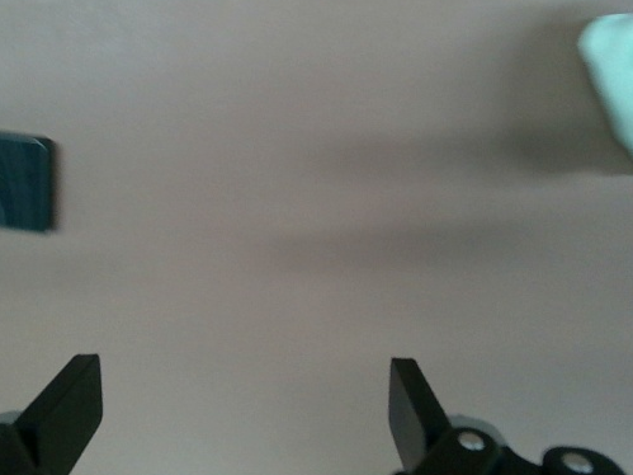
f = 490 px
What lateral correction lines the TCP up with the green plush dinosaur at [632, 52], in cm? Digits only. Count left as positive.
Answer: -25.1
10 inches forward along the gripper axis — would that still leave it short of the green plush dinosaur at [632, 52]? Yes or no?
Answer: no
